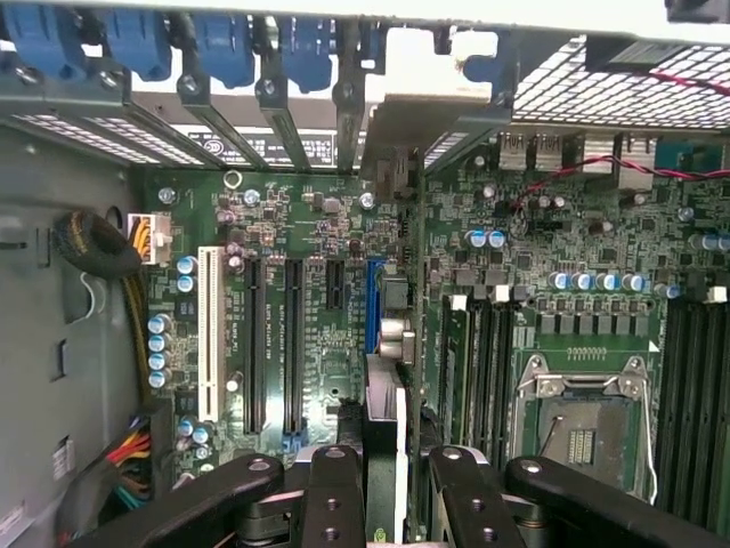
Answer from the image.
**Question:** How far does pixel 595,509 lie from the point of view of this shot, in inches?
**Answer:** 3.3 in.

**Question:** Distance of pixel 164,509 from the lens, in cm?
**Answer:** 8.2 cm.

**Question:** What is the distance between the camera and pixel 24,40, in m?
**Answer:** 0.100 m.

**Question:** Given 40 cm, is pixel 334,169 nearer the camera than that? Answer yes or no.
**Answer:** Yes.

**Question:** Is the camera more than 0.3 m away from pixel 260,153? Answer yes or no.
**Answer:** No.

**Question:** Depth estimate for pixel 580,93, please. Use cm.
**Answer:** 15.5 cm.

